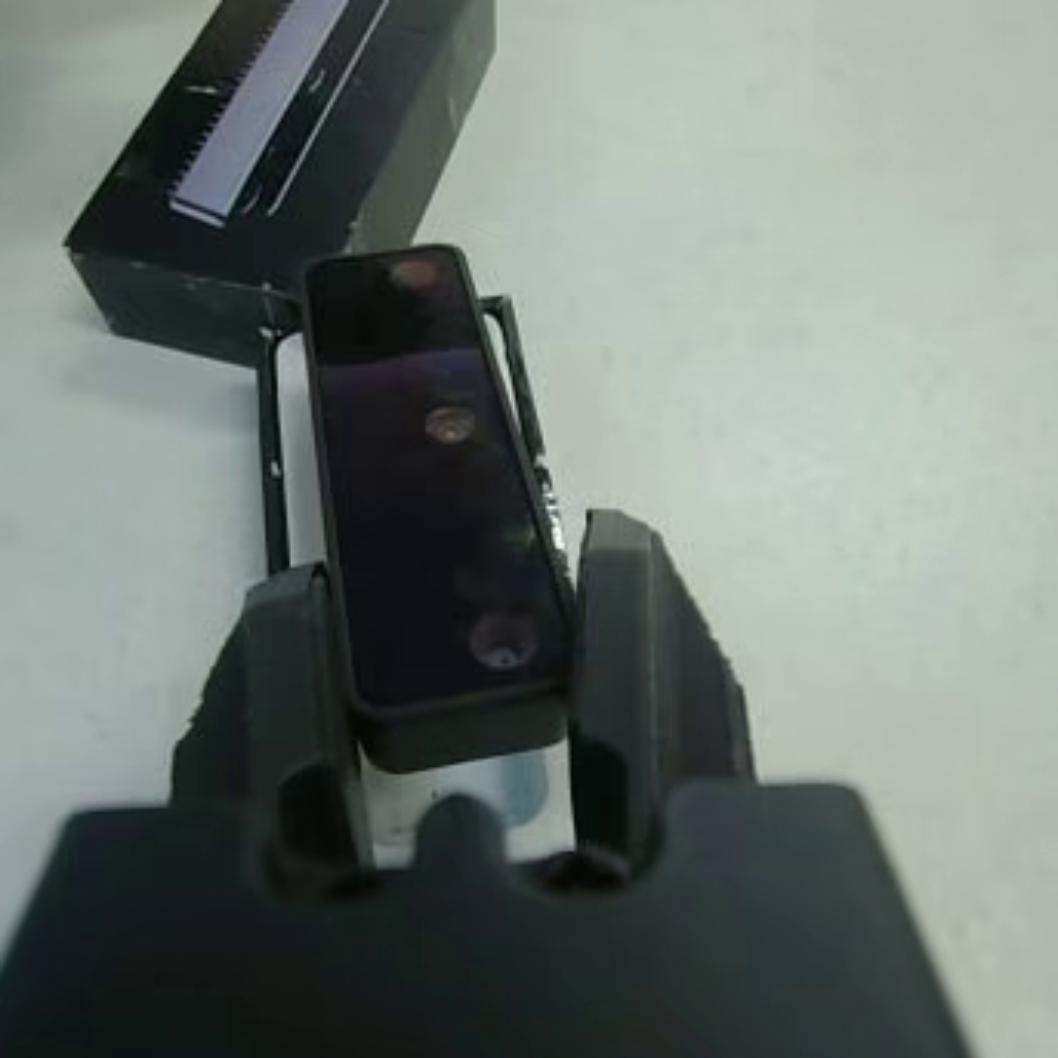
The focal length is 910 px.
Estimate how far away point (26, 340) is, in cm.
19.5
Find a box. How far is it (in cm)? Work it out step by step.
Pixel: (297, 140)
Opposite edges: (183, 59), (422, 218)
Size in the image = sqrt((422 - 183)**2 + (218 - 59)**2) = 287 px
Actual size ~ 5.9 cm
Distance from the camera = focal length * actual size / size in the image = 910 * 5.9 / 287 = 18.7 cm
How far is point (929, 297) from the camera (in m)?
0.192
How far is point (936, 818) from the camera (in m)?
0.148
